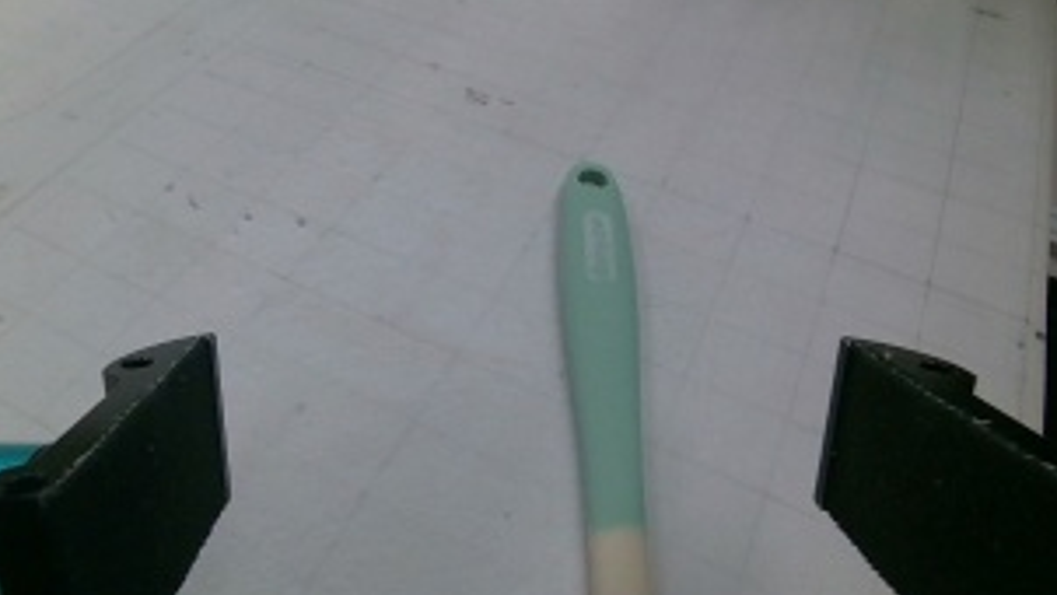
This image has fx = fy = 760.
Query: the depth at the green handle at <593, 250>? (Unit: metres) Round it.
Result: 0.19 m
